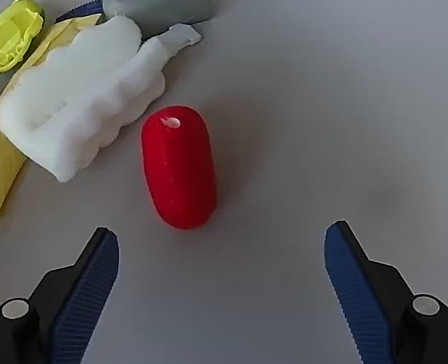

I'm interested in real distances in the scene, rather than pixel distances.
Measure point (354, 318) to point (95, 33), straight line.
~162 mm

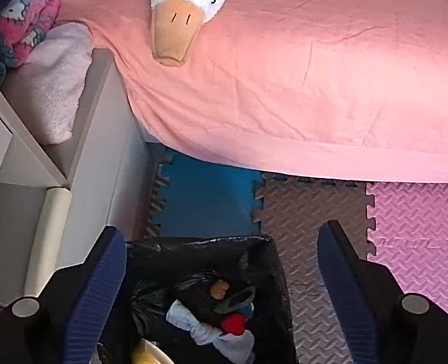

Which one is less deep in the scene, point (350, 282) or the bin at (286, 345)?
point (350, 282)

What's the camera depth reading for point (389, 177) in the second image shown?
~887 mm

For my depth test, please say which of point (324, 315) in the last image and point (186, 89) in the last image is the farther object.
point (324, 315) in the last image

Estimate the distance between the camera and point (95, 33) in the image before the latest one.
~166 mm

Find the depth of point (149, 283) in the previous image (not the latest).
~144 mm

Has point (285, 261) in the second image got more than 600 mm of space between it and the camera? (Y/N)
Y

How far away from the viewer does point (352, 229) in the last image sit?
~897 mm

